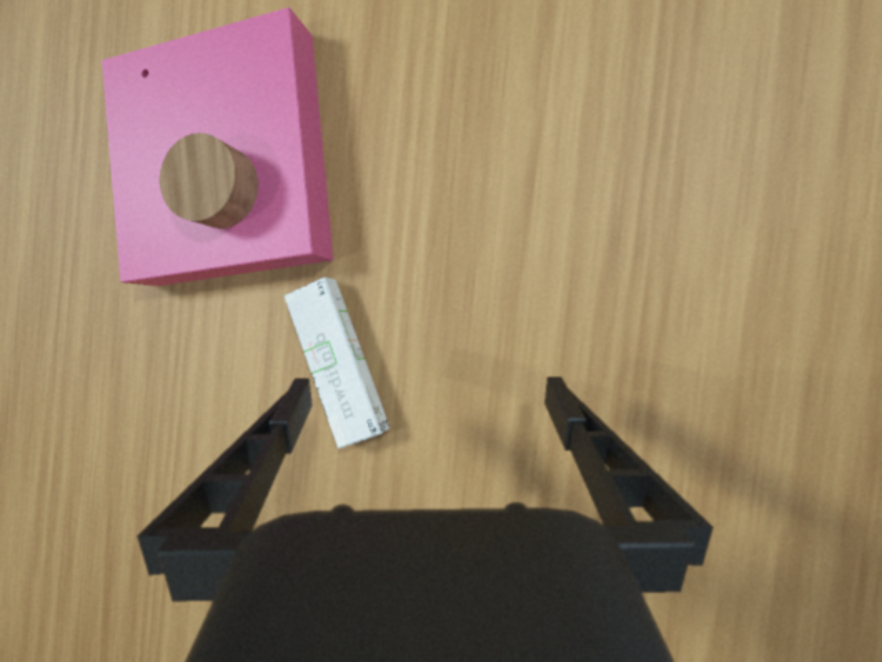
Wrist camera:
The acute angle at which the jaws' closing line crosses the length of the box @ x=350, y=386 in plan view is 69°.
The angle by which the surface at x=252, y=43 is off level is 0°.
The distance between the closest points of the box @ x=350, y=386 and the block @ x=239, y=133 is 1 cm.
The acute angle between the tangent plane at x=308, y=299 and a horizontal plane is 0°.
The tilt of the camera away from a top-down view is 13°.
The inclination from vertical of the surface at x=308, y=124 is 0°.
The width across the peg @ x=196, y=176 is 4 cm.
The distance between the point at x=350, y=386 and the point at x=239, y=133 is 12 cm.
